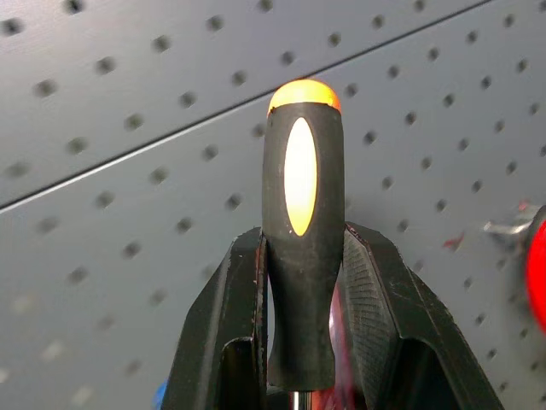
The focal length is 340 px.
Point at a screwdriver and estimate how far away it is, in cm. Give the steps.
Pixel: (304, 170)
Edge pixels: (267, 244), (342, 244)
Apparent size = 342 - 267 = 75 px
Actual size ≈ 2.0 cm
Depth = focal length * actual size / apparent size = 340 * 2.0 / 75 = 9.1 cm
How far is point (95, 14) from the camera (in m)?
0.14
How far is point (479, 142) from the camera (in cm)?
18.8
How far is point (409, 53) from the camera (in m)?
0.17
